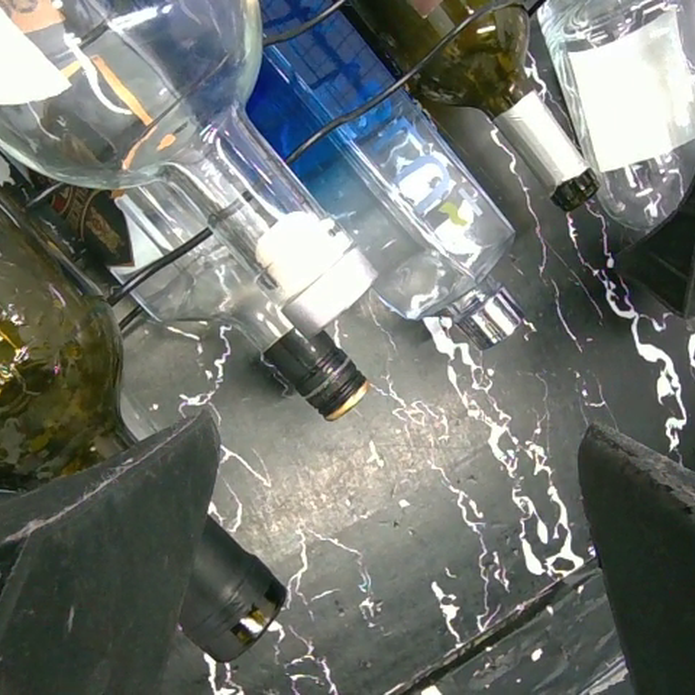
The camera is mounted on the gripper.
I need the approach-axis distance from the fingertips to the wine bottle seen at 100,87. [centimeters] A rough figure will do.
8 centimeters along the approach axis.
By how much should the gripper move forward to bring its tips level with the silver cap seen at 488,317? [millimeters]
Something like 143 millimeters.
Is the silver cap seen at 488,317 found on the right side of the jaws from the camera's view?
Yep
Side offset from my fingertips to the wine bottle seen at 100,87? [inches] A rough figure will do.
Probably 3 inches to the left.
